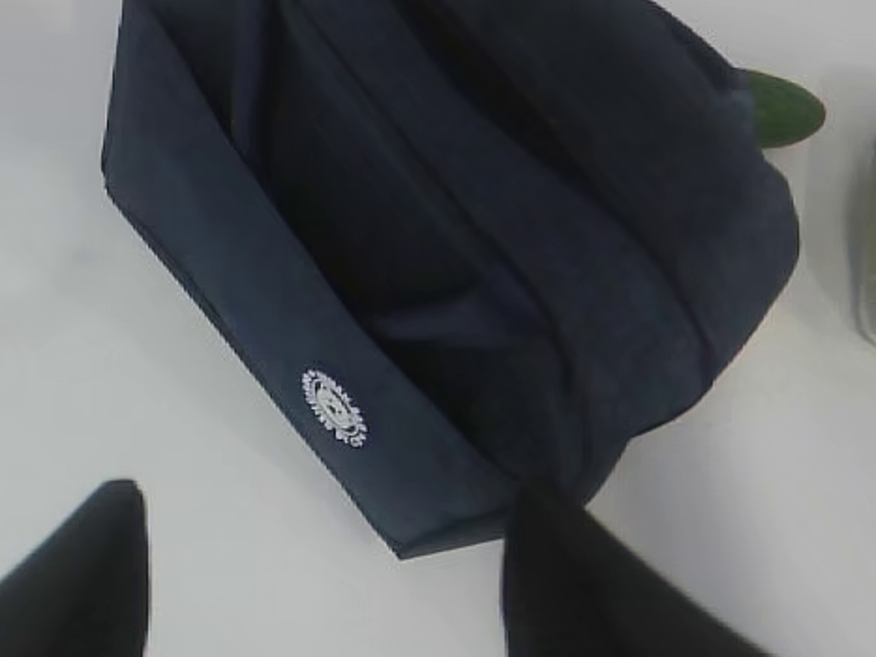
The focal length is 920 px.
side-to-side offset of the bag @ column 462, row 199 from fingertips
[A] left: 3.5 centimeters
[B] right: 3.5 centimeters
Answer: [B] right: 3.5 centimeters
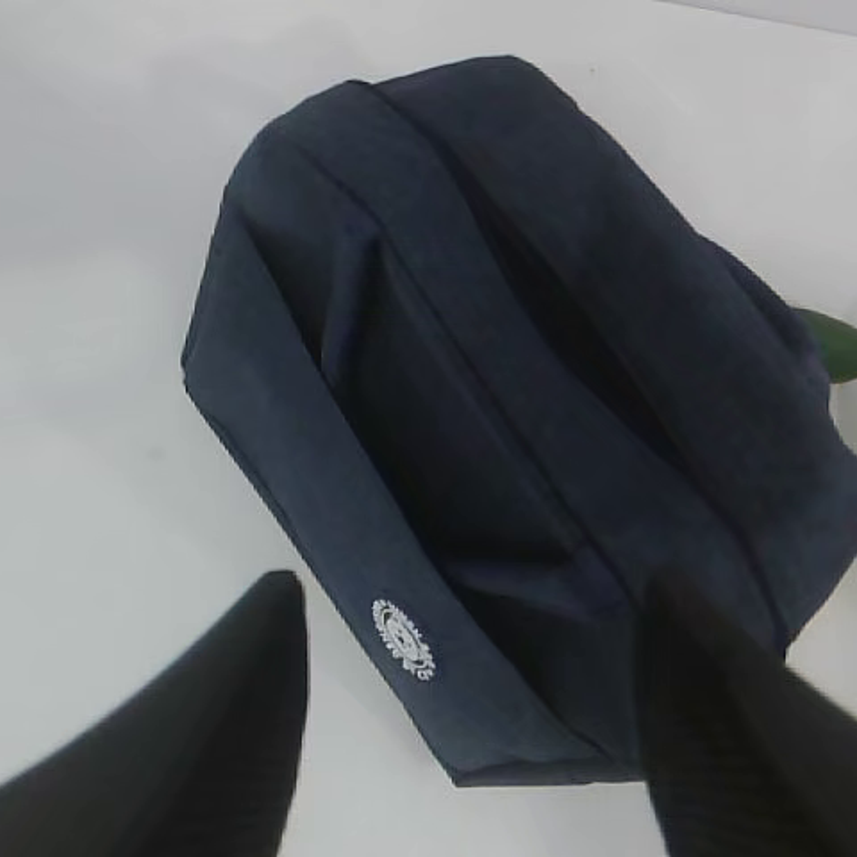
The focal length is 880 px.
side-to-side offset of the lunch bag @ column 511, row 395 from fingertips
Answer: Right: 1.1 centimeters
